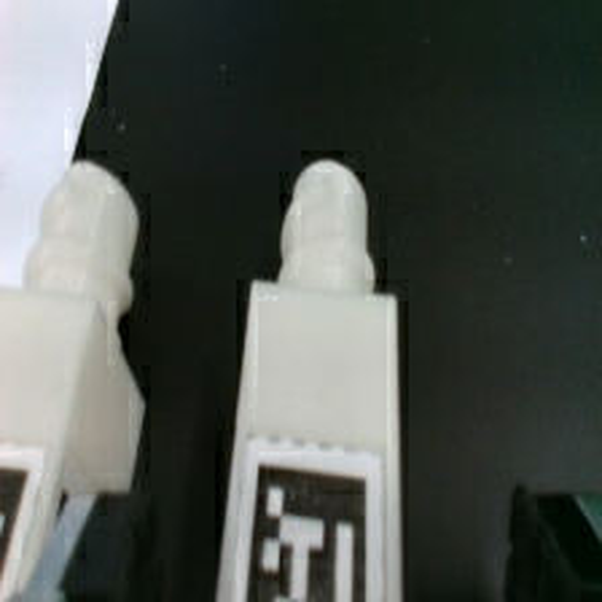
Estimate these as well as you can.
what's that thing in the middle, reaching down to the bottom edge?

it's a white block-shaped piece with a rounded knob on its end and a black-and-white marker on it, maybe a furniture leg.

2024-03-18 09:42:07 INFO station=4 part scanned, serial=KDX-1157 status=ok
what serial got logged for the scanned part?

the logged serial is KDX-1157.

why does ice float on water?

ice floats because water expands as it freezes, making it less dense than the liquid.

Compute the depth of the point at 151,235 in camera coordinates. Reply in plain English.

The depth is 132 millimeters.

Is the point at 495,495 at a shallower depth than the point at 167,151? Reply YES or NO.

YES

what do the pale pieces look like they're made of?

they look like they're made of plastic.

does the point at 463,264 sit closer to the lens than the point at 326,294 does
Reply YES or NO.

NO

What's the distance to the white leg located at 318,404 from the camera position? Reply in plain English.

Roughly 83 millimeters from the viewpoint.

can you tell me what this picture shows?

two white parts with rounded, ridged ends and black-and-white square markers sit over a dark surface, with something white in the upper left corner.

